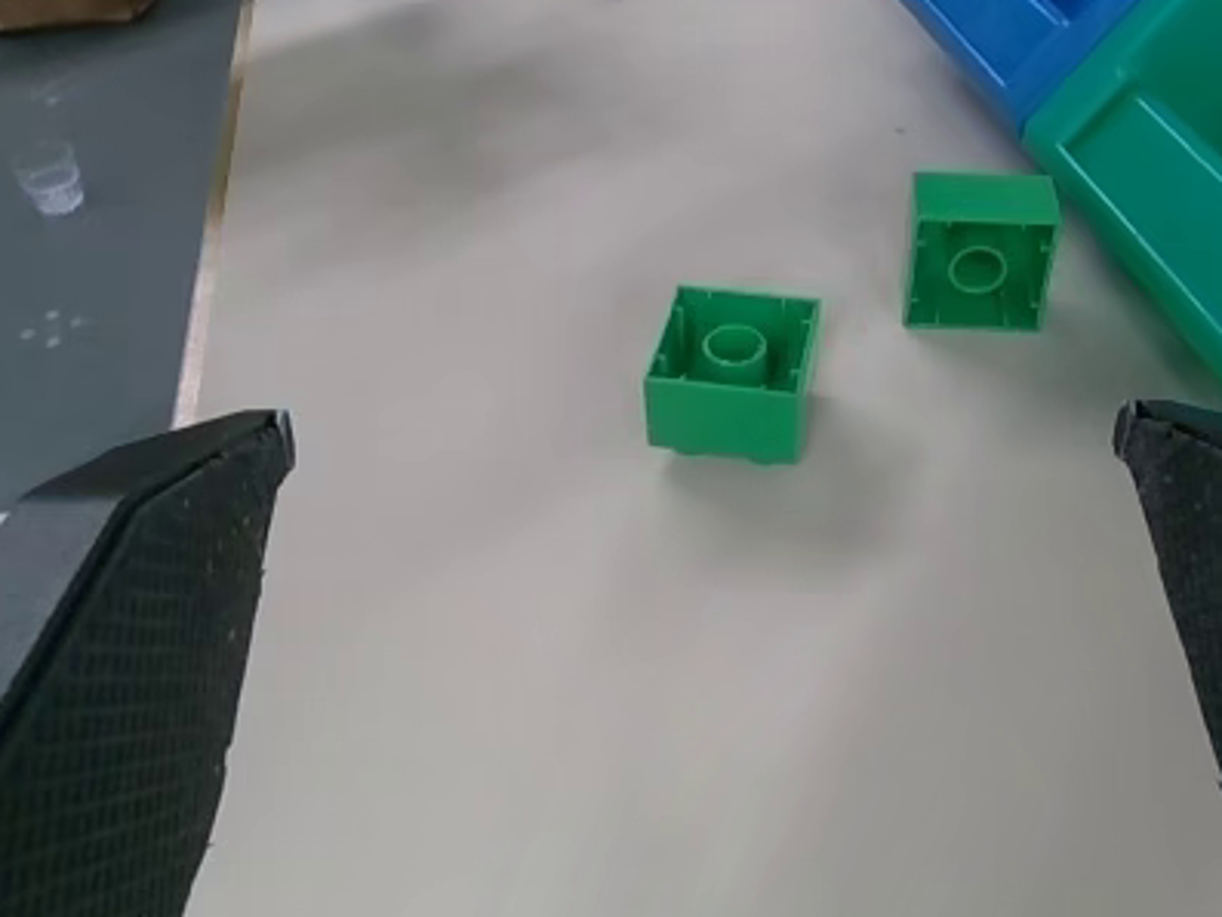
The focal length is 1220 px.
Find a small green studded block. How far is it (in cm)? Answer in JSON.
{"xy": [983, 226], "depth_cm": 27.7}
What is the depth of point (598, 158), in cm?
36.5
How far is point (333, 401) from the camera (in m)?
0.291
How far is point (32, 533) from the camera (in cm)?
7.1
